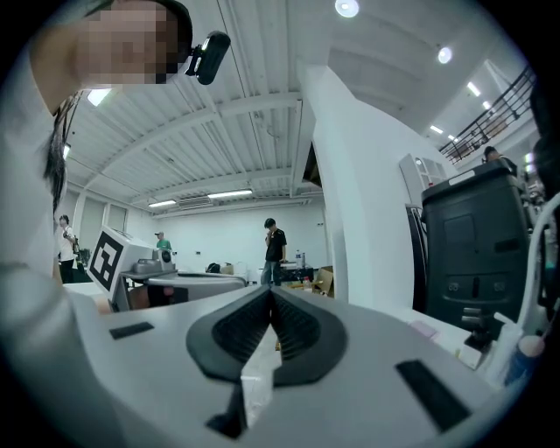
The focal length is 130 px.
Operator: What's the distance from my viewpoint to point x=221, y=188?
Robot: Roughly 3.23 meters from the viewpoint.
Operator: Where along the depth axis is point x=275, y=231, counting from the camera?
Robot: I'd say 2.71 meters.
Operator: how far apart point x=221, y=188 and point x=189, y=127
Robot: Around 1.94 meters, point to point.
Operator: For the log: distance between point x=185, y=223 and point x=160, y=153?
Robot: 2.69 meters
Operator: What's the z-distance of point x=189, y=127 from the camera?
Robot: Its depth is about 1.34 meters.
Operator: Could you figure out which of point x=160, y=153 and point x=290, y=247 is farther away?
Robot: That would be point x=290, y=247.
